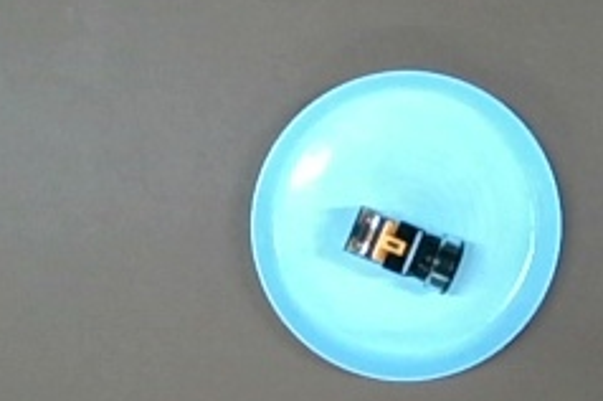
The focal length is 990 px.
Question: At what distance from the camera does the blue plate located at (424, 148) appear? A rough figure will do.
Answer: Somewhere near 60 cm.

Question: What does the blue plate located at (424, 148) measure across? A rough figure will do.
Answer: 19 cm or so.

